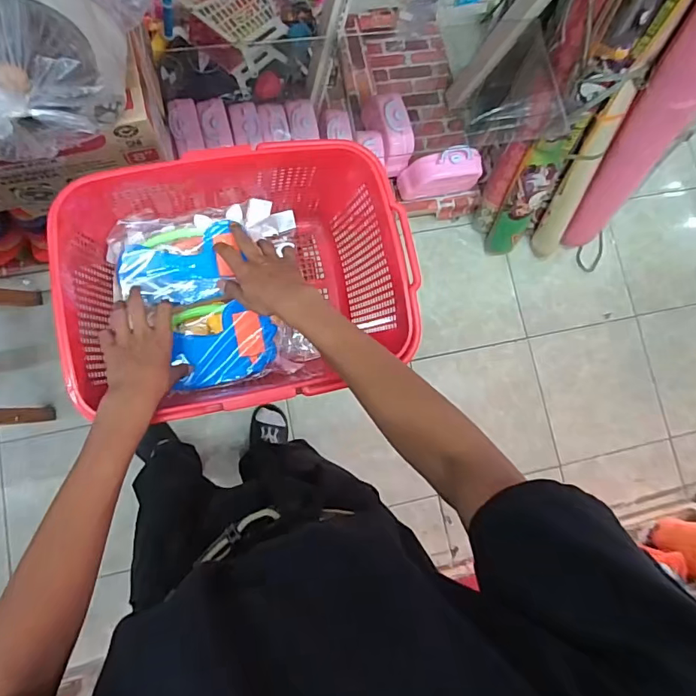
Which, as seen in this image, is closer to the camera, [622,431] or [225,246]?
[225,246]

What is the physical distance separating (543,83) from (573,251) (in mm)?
607

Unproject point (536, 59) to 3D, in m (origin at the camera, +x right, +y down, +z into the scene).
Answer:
(0.467, -0.726, 1.138)

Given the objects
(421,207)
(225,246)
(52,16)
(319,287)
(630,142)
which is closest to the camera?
(52,16)

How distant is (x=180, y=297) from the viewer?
60.1cm

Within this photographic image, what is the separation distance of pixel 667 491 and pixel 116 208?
67.39 inches

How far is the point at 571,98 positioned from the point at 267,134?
2.334ft

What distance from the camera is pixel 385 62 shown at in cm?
137.5

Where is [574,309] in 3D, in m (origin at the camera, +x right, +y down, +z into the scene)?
(0.708, -0.138, 1.570)

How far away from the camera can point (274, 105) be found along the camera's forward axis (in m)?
1.149

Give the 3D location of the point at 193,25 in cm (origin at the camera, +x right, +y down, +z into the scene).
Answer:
(-39.7, -83.0, 106.5)

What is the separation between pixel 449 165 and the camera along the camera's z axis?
123.1 centimetres

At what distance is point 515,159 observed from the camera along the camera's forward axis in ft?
4.171

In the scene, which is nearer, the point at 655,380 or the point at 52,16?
the point at 52,16

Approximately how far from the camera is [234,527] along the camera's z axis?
0.495 metres

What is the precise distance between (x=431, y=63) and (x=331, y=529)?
1490 mm

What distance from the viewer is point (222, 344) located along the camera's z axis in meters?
0.603

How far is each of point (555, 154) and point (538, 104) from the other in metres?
0.130

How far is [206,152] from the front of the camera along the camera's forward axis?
517 mm

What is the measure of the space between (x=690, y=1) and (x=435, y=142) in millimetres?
706

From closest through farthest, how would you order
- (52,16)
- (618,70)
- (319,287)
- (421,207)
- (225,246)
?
(52,16) → (225,246) → (319,287) → (618,70) → (421,207)

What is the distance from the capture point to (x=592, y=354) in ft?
5.125

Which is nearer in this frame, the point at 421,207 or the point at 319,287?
the point at 319,287
